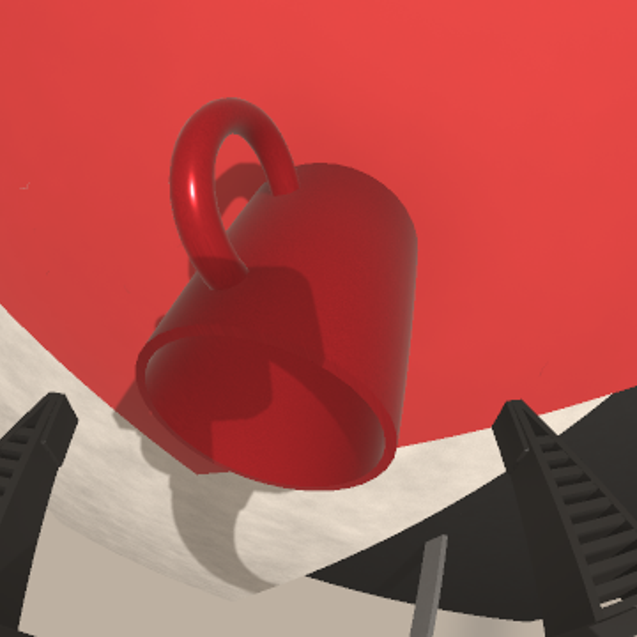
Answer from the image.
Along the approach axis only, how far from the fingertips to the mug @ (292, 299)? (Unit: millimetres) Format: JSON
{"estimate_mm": 12}
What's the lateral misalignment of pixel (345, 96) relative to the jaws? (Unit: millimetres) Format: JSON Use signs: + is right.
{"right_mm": 19}
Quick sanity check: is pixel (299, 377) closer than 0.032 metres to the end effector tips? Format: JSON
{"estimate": false}
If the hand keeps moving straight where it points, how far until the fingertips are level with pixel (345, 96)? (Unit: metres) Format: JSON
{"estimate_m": 0.083}
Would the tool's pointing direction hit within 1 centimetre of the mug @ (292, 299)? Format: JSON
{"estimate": false}
